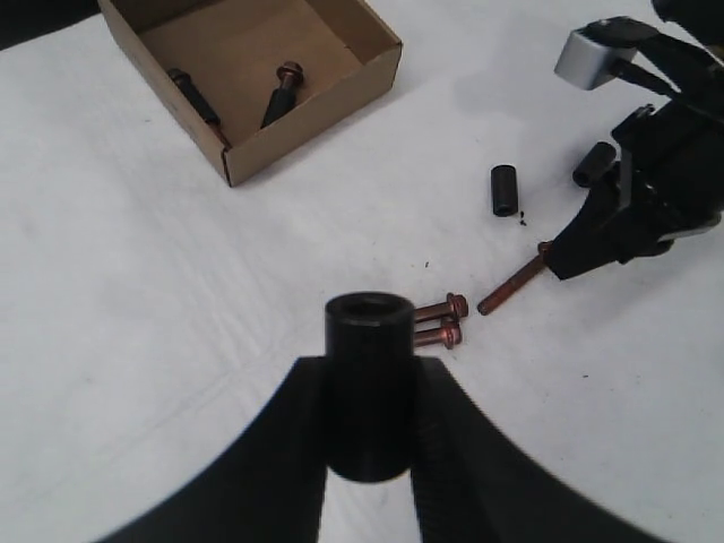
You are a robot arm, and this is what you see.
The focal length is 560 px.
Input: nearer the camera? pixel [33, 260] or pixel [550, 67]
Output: pixel [33, 260]
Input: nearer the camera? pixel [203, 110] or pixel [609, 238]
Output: pixel [609, 238]
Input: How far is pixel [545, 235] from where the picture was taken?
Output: 38.9 centimeters
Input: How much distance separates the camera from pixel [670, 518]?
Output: 33.2 centimeters
